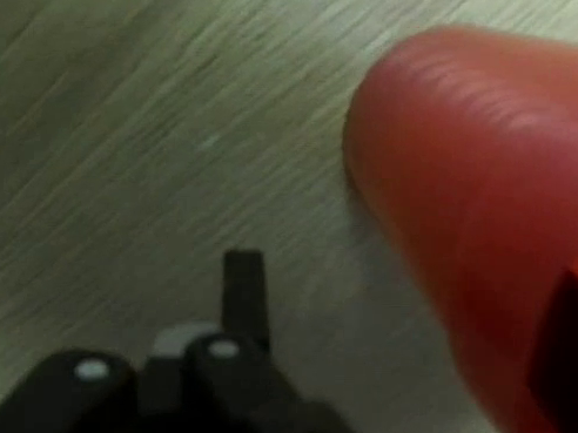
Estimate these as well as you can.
From the camera, how far is pixel column 394, row 14? No need to be exact. Use a full sentence.
The range from the camera to pixel column 394, row 14 is 22 cm.

From the camera, how far is pixel column 425, row 29? No need to be exact. Use a full sentence.
The range from the camera to pixel column 425, row 29 is 22 cm.

From the camera, how far is pixel column 155, row 108? No need to be exact. Use a full sentence.
The range from the camera to pixel column 155, row 108 is 21 cm.

